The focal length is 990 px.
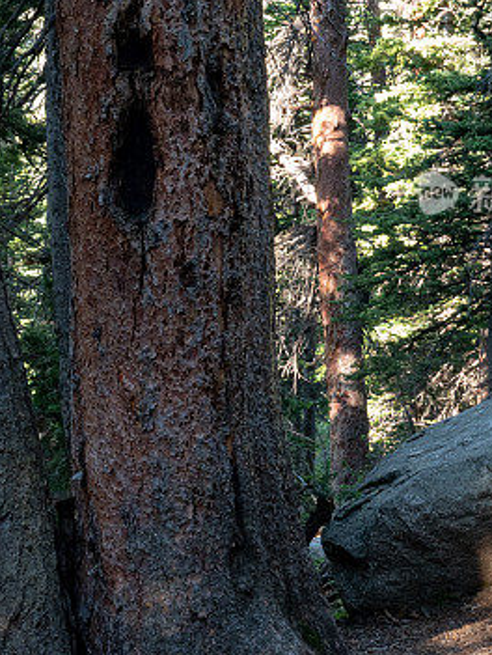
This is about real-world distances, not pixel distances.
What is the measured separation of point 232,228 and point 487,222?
27.4 feet

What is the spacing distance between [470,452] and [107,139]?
306 centimetres

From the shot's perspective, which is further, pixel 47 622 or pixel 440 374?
pixel 440 374

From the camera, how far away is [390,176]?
528 inches

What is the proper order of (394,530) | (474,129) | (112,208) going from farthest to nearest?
(474,129)
(394,530)
(112,208)

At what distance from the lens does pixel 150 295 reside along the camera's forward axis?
4202 millimetres

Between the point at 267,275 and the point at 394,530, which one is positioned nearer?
the point at 267,275

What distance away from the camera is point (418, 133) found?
507 inches

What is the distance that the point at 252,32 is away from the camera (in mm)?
4411

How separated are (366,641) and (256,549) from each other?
162cm

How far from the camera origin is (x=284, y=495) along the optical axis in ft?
15.1

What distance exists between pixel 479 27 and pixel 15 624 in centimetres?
955

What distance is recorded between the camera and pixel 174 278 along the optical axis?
420 centimetres

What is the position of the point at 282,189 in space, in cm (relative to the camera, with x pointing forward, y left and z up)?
(1496, -55, 211)

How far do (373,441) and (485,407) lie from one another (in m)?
12.3

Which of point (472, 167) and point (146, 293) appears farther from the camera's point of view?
point (472, 167)

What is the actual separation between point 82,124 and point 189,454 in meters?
1.50

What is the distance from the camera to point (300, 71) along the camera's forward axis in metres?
13.5

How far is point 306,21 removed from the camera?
637cm

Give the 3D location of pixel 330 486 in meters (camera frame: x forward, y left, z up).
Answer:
(12.82, -1.04, -1.94)

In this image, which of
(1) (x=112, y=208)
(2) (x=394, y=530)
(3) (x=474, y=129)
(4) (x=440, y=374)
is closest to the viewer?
(1) (x=112, y=208)

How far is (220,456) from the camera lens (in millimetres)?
4315

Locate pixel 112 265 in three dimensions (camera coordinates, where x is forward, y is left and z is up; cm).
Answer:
(423, 58, 27)
